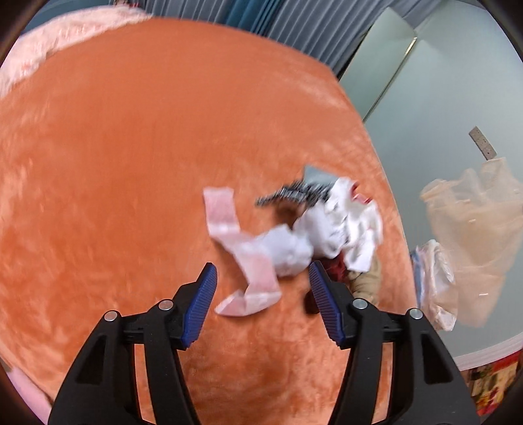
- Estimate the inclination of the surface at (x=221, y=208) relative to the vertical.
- 84°.
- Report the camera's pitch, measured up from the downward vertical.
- 37°.
